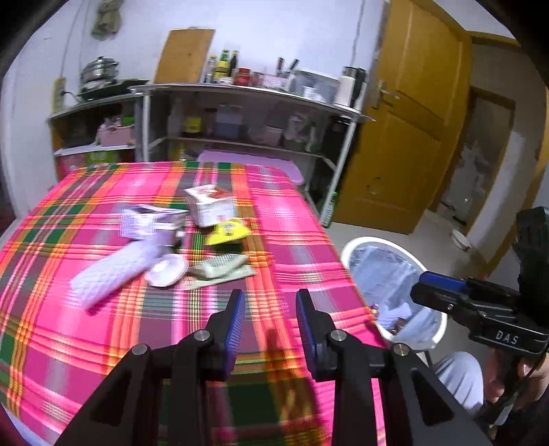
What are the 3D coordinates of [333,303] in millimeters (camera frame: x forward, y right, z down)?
(218, 68, 70)

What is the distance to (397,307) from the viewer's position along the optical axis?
405 millimetres

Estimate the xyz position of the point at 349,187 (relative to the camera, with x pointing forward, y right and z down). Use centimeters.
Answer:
(120.7, 47.2, -32.4)

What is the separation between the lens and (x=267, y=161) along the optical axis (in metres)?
1.131

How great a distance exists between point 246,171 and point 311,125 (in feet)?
2.936

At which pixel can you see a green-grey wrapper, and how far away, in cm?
[220,269], 21.7 cm

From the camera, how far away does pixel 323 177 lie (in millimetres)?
1270

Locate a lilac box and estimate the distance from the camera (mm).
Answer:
(148,221), 195 mm

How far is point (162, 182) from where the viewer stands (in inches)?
14.26

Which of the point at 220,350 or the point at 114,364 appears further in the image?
the point at 114,364

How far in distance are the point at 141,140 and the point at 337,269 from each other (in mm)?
1035

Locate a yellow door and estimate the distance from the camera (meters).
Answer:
(412, 120), 0.922 meters

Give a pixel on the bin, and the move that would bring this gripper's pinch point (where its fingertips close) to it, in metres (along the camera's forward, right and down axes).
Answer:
(357,247), offset (0.235, 0.156, -0.021)

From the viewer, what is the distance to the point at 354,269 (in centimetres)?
40.7

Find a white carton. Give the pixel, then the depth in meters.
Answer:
[209,206], 0.249 meters

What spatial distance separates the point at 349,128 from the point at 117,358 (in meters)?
1.112

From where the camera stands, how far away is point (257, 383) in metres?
0.139

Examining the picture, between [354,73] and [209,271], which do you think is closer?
[209,271]

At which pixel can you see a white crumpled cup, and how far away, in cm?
(166, 271), 20.1 cm

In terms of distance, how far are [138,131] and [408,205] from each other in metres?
1.761

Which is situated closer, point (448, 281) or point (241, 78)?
point (448, 281)

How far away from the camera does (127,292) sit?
17.4 centimetres

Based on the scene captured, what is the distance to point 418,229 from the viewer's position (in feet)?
5.447
